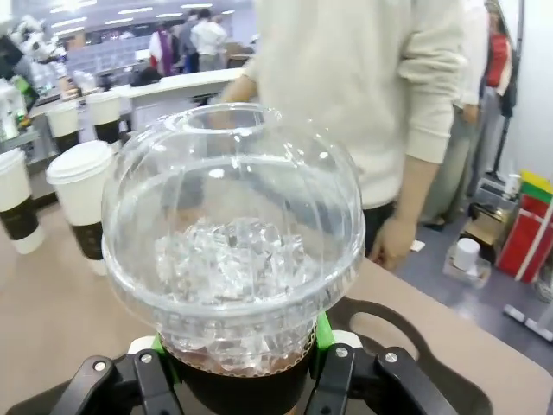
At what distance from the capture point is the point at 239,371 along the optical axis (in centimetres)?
9.1

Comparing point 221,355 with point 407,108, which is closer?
point 221,355

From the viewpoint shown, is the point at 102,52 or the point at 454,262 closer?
the point at 454,262

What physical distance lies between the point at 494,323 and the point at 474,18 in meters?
1.542

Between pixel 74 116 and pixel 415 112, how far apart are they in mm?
686

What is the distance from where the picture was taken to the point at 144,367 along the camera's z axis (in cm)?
8.4

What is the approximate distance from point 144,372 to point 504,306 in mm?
1857

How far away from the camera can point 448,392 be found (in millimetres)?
231

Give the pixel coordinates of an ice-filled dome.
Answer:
[233, 233]

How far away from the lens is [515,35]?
1.988m

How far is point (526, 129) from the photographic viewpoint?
7.564 feet

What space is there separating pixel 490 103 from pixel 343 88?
6.942 feet

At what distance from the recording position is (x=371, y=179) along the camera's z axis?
0.532 m

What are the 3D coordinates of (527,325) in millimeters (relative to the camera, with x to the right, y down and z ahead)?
(1300, 565, 1182)

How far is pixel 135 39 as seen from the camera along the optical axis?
4705 millimetres

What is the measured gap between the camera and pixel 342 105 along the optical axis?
0.470 meters

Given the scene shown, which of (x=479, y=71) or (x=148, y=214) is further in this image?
(x=479, y=71)

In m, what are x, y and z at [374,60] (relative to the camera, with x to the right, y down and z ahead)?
(0.143, -0.229, 0.407)
